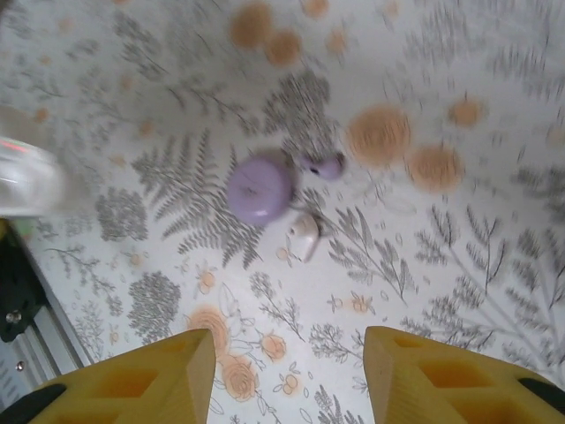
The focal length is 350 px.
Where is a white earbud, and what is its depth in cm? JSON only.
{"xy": [303, 237], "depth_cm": 23.5}
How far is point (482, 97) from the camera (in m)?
0.21
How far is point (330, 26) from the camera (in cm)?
25.3
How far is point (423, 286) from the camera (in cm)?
20.9
